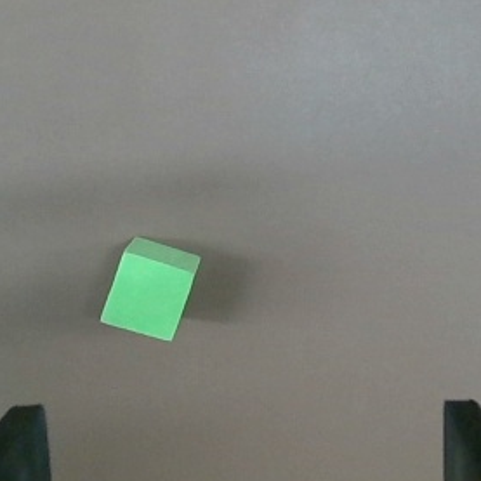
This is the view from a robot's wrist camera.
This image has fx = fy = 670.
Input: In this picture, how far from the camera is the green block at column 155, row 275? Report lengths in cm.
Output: 53.2cm.
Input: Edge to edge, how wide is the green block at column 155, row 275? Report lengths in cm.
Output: 5.9cm.
